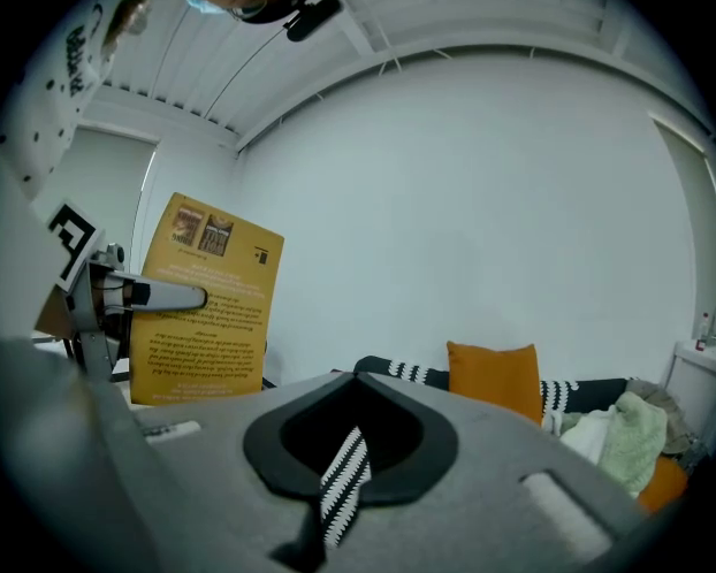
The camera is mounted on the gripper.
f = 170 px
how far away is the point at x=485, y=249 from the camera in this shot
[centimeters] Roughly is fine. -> I'd say 63 centimeters.
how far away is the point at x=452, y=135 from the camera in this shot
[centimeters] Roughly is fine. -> I'd say 66 centimeters.
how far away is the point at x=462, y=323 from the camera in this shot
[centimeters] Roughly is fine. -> I'd say 67 centimeters.
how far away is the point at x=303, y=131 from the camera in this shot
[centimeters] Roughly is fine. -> I'd say 119 centimeters.
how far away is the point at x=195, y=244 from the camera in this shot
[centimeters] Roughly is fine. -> I'd say 16 centimeters.
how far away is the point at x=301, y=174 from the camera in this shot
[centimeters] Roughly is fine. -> I'd say 117 centimeters.
